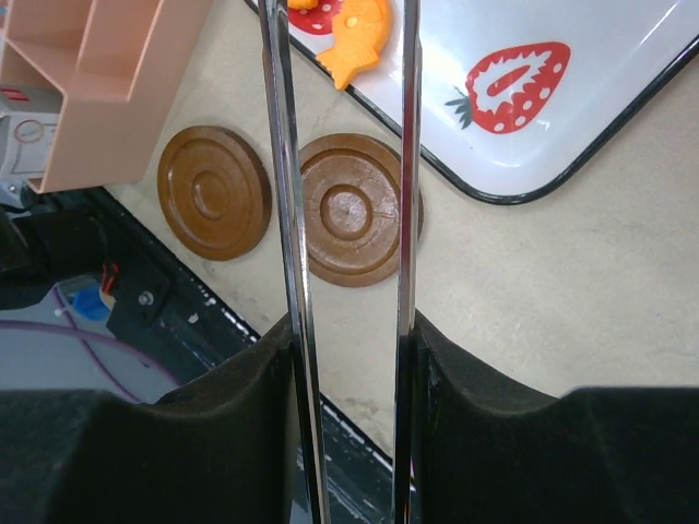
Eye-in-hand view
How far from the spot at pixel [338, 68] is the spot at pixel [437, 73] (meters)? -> 0.061 metres
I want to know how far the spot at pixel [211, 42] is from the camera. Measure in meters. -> 0.320 metres
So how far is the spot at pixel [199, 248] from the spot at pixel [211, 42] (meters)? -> 0.162 metres
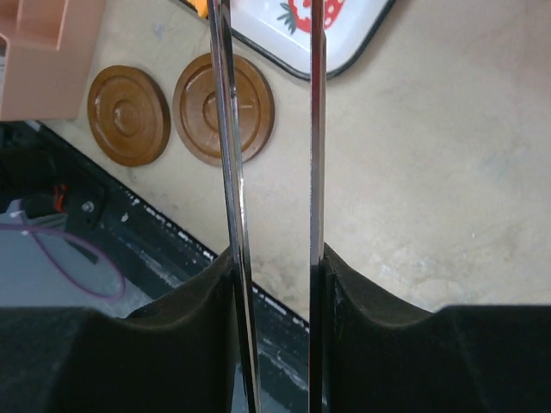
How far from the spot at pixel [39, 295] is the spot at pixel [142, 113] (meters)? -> 0.370 metres
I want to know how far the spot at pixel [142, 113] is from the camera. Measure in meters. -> 0.365 metres
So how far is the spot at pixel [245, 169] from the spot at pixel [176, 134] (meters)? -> 0.091 metres
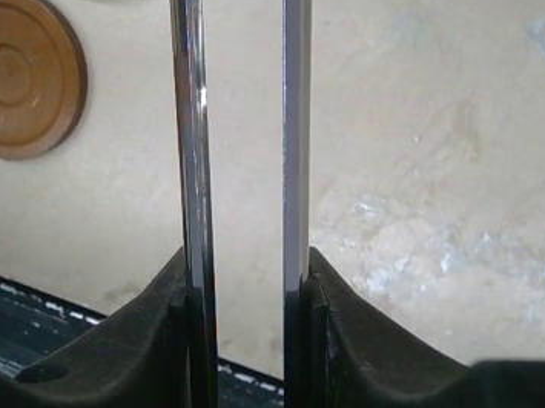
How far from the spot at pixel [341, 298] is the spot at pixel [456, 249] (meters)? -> 0.262 metres
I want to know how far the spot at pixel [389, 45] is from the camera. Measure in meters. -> 0.331 metres
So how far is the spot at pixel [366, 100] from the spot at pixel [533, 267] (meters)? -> 0.134 metres
